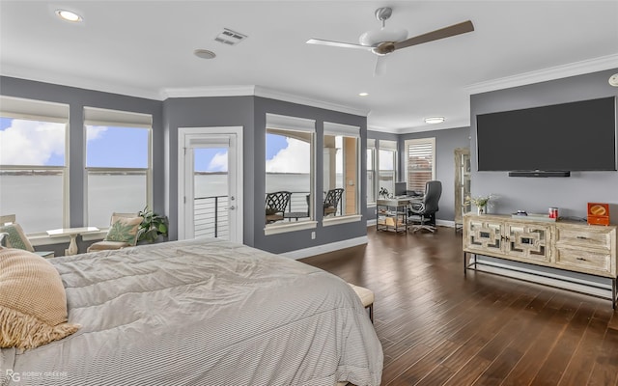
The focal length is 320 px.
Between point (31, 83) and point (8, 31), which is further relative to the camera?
point (31, 83)

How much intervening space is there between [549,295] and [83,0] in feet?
17.1

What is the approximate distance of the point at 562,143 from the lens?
3.78 meters

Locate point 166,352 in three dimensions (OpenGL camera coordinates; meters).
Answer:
(-0.54, -0.60, -1.20)

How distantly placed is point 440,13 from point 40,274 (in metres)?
3.08

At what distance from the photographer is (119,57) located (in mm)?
3404

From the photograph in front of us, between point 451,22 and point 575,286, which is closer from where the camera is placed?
point 451,22

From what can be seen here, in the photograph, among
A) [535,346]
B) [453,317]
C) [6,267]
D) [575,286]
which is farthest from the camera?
[575,286]

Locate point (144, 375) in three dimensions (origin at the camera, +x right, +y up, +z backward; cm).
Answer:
(-58, -65, -112)

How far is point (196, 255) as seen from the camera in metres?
2.39

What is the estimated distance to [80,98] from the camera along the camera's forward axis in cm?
421

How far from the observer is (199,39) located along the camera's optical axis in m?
2.99

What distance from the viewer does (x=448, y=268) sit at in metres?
4.58

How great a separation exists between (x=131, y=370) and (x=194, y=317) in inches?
12.0

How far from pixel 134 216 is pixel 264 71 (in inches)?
103

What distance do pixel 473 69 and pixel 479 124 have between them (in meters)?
0.87

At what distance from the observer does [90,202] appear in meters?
4.38

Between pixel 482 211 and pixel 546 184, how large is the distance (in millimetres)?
805

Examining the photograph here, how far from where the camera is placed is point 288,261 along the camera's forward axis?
2273mm

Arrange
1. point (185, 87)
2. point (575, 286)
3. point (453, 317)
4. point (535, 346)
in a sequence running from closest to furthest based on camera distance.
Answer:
1. point (535, 346)
2. point (453, 317)
3. point (575, 286)
4. point (185, 87)

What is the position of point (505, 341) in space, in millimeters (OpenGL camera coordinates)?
(1573, -1187, -2555)

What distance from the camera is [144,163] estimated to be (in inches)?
190

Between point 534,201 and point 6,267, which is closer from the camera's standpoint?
point 6,267
